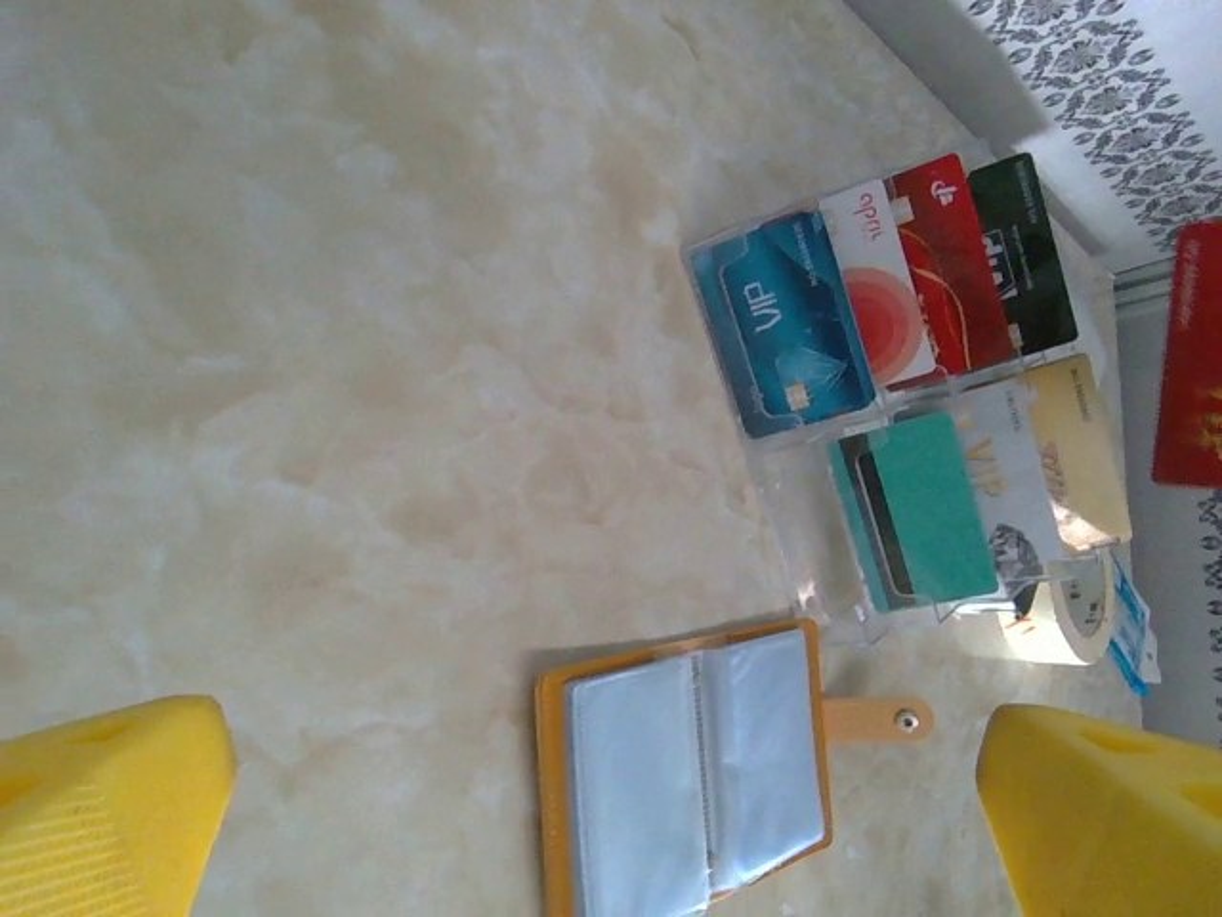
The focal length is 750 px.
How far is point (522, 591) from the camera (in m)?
0.263
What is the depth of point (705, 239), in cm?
34.0
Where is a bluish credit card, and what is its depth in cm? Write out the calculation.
Location: (770, 285)
Opposite edges: (752, 229), (812, 422)
Size in the image = √((812 − 752)² + (422 − 229)²) = 202 px
Physical size ≈ 8.8 cm
Depth = focal length × physical size ÷ size in the image = 750 × 8.8 ÷ 202 = 32.7 cm
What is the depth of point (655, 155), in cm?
33.4
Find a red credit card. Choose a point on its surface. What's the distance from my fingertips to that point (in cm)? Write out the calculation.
Where the fingertips would meet: pixel (604, 739), depth ≈ 9.4 cm
Red credit card: pixel (1190, 409), depth ≈ 22.9 cm
Forward = object depth − fingertip depth = 22.9 − 9.4 = 13.5 cm
Right of the fingertips ≈ 18.2 cm
Down from the fingertips ≈ -5.1 cm
Total distance = √(forward² + right² + down²) = √(13.5² + 18.2² + (-5.1)²) = 23.2 cm
